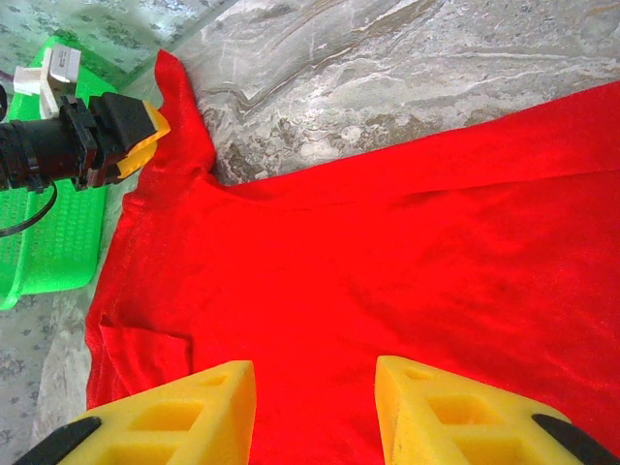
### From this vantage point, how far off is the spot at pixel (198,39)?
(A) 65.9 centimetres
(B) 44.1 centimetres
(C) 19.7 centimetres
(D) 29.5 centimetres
(B) 44.1 centimetres

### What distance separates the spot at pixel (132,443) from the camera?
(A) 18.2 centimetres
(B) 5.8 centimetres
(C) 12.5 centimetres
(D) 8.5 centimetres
(B) 5.8 centimetres

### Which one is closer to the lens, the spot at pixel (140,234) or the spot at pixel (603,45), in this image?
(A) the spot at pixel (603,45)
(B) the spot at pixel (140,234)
(A) the spot at pixel (603,45)

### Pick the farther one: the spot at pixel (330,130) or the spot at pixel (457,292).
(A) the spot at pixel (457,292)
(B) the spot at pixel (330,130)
(B) the spot at pixel (330,130)

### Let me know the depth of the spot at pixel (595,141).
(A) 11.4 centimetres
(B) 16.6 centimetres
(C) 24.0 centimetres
(B) 16.6 centimetres

